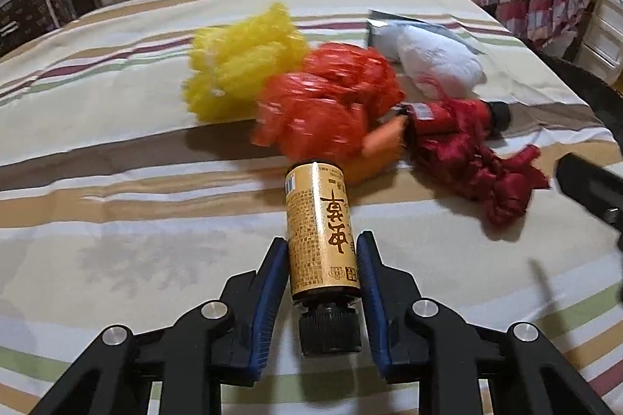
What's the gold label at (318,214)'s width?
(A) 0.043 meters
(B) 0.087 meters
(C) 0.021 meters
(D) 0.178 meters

(C) 0.021 meters

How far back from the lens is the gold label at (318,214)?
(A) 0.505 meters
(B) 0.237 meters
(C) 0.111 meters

(C) 0.111 meters

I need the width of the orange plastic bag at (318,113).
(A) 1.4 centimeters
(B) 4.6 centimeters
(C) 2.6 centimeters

(B) 4.6 centimeters

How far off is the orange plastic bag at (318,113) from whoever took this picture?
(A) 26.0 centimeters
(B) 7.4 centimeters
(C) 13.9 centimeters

(C) 13.9 centimeters

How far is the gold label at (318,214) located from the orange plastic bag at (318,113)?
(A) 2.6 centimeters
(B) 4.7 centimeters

(B) 4.7 centimeters

